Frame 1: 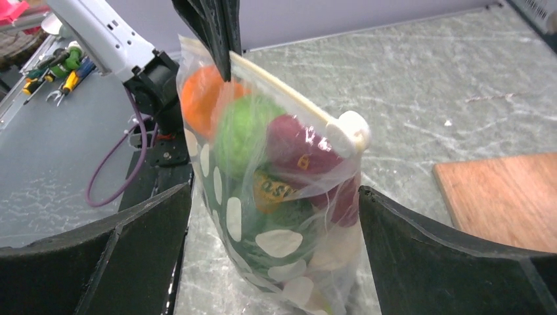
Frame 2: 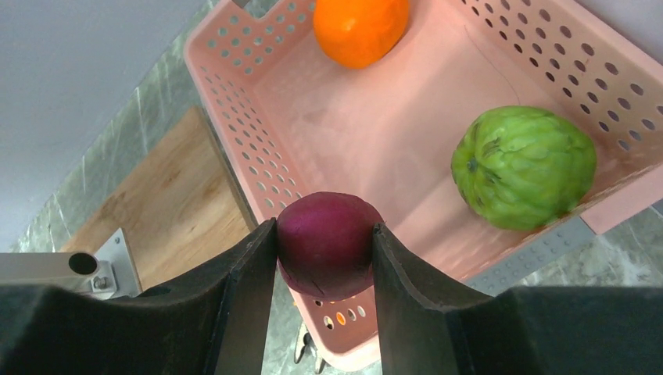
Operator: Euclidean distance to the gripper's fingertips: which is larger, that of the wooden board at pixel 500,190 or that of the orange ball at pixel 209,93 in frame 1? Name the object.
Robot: the wooden board
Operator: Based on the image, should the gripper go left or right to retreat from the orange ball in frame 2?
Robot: left
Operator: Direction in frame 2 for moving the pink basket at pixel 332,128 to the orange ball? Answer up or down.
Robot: up
